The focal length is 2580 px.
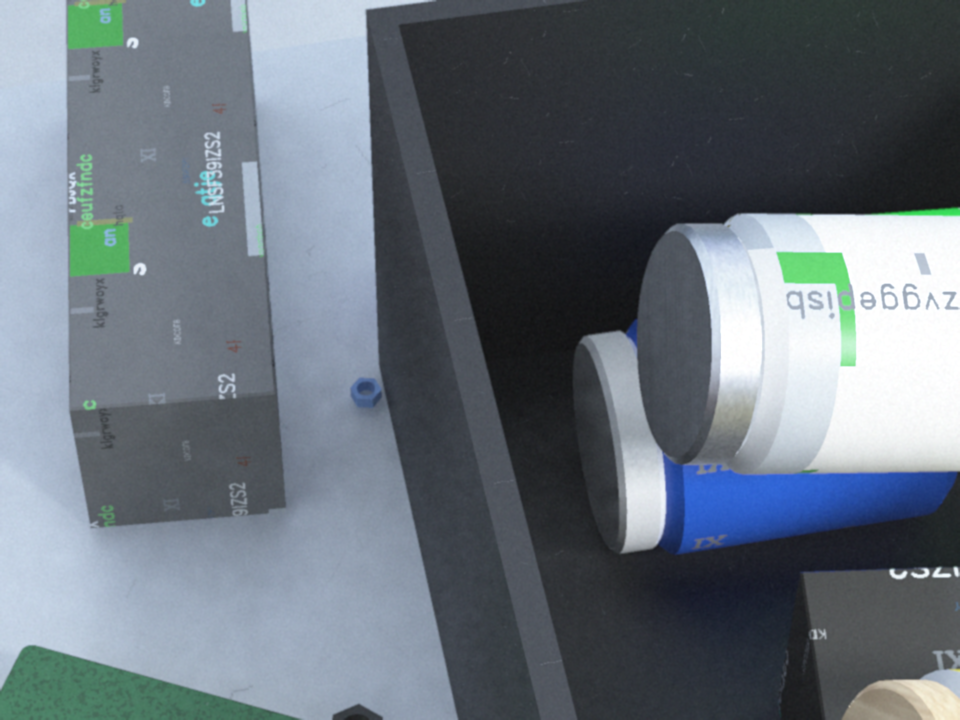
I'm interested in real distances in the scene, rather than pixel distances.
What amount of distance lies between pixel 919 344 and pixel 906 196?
8.20 inches

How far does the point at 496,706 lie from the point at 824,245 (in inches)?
6.14

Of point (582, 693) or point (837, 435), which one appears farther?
point (582, 693)

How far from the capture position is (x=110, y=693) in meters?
0.798

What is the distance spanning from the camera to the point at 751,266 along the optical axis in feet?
2.279

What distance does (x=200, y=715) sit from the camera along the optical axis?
0.793m

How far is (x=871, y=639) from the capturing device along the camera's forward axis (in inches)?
29.83

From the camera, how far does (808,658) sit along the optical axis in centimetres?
76.3

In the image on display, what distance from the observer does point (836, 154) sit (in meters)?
0.871

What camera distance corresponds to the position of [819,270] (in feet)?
2.277

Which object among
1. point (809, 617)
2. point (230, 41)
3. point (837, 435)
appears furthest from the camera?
point (230, 41)

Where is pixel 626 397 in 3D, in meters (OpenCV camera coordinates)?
(0.046, 0.012, 0.814)

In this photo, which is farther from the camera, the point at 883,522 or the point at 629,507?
the point at 883,522

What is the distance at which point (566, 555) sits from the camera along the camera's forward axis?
865mm

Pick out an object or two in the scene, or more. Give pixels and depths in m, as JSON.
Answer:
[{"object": "box", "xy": [168, 265], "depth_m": 0.865}]

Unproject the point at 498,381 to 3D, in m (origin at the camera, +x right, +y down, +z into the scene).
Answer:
(0.007, 0.008, 0.914)

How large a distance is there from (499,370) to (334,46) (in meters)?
0.182

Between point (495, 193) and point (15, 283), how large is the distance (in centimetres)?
20.0
